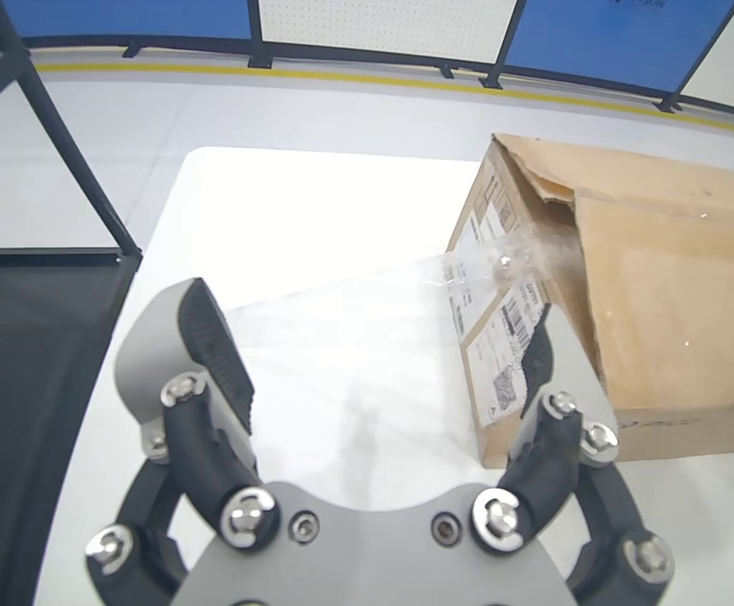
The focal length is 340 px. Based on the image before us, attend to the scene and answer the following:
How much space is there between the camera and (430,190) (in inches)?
19.21

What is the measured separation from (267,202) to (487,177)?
0.908ft

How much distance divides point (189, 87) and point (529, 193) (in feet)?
6.83

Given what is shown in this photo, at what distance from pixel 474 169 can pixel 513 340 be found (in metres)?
0.38

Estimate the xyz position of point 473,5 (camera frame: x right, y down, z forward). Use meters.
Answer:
(0.606, -1.697, 1.793)

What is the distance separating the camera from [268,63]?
1954mm

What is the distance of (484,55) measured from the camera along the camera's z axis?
6.639 ft

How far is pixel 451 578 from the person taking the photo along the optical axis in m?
0.05

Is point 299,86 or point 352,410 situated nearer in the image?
point 352,410

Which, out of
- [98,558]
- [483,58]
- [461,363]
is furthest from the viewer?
[483,58]

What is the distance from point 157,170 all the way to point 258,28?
1.15m

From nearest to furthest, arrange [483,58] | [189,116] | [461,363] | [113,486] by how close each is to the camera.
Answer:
[113,486]
[461,363]
[189,116]
[483,58]

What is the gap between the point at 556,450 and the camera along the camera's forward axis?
7.6cm

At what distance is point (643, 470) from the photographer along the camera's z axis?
0.29 metres

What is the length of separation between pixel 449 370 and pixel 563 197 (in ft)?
0.61

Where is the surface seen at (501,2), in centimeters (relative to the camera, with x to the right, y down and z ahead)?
(76.5, -171.5, 178.1)

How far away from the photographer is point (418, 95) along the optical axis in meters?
1.95

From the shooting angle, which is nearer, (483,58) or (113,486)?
(113,486)

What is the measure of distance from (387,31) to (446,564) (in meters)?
2.47

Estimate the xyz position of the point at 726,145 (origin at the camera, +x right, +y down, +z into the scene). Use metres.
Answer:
(2.535, -1.102, 2.114)

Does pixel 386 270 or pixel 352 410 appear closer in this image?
pixel 352 410

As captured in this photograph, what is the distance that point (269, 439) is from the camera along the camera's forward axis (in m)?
0.29

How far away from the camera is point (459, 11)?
181.8 centimetres
